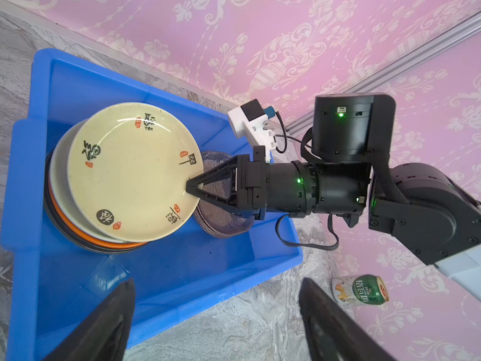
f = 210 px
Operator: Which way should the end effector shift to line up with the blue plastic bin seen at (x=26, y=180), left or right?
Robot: Left
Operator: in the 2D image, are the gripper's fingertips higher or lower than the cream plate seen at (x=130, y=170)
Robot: Lower
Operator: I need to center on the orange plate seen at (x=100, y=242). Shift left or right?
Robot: Left
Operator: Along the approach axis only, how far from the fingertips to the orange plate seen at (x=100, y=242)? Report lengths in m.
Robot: ~0.100 m
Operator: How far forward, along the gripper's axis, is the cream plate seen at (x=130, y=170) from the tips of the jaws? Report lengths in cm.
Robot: ~15.8 cm
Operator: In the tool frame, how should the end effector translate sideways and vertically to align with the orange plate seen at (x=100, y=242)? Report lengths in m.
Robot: Left by 0.116 m, down by 0.069 m
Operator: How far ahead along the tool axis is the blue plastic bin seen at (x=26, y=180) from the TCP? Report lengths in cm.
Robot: ~6.9 cm
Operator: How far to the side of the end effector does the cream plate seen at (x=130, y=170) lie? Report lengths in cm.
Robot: Left by 9.9 cm
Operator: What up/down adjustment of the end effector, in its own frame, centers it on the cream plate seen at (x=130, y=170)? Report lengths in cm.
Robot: Down by 2.3 cm
